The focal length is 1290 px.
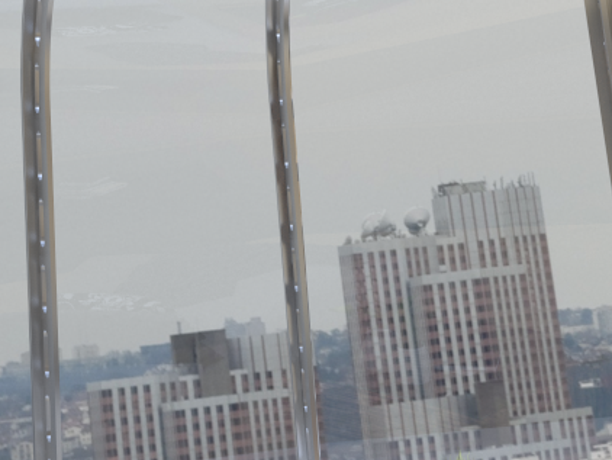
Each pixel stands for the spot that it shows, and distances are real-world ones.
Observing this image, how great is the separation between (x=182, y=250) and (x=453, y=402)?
150cm

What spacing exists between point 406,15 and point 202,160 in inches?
46.0

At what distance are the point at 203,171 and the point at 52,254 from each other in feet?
2.88

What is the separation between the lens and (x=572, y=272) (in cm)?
605

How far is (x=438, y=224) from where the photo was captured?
6116 millimetres

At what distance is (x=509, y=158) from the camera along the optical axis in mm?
6006

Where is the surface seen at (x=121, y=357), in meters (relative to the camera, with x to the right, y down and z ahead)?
(-0.87, 0.60, 6.02)

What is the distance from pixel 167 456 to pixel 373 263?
135 cm

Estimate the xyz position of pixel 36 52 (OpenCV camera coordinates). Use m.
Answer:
(-1.17, -0.77, 5.58)

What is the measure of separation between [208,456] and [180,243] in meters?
1.06

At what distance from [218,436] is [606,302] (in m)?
1.96

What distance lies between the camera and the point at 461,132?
19.8ft

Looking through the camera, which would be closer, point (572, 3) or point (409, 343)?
point (572, 3)

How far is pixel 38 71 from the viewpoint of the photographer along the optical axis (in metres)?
5.65

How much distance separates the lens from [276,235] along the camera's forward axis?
6225 millimetres

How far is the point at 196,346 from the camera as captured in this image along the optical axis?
6.14m

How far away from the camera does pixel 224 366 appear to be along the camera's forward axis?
20.4ft

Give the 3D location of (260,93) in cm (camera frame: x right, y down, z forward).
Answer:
(-22, -65, 611)

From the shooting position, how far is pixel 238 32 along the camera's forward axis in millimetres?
5976
